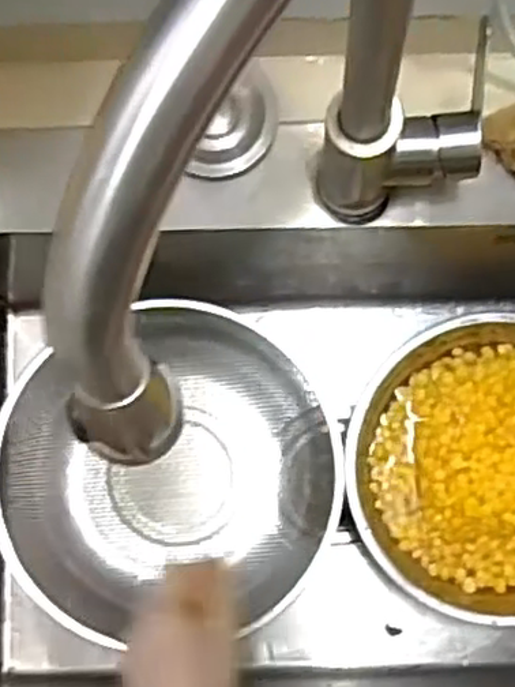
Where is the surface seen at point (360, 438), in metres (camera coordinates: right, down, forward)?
(0.085, 0.079, 0.710)

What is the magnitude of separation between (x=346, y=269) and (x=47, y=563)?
0.357m

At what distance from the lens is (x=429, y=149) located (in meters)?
0.538

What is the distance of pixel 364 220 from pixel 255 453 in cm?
26.3

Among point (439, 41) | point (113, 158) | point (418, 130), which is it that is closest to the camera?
point (113, 158)

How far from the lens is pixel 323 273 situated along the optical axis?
769 millimetres

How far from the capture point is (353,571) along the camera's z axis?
778mm

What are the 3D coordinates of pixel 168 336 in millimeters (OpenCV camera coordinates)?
(-79, -5, 785)

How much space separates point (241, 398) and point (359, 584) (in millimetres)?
199

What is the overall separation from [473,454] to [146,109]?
529 mm

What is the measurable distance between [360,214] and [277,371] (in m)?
0.219

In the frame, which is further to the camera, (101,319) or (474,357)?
(474,357)

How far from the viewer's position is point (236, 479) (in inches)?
30.83

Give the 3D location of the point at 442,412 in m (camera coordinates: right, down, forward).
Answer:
(0.154, 0.058, 0.717)

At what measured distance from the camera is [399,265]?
76.3cm

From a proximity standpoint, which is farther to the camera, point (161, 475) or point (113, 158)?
point (161, 475)

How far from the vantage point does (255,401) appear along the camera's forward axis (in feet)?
2.566

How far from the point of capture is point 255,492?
778mm

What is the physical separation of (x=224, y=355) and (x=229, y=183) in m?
0.205

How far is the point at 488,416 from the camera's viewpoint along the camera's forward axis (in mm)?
717

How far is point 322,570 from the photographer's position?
2.558 feet

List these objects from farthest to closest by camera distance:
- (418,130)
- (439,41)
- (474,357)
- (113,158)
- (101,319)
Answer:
(474,357) → (439,41) → (418,130) → (101,319) → (113,158)

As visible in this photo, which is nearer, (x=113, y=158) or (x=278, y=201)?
(x=113, y=158)
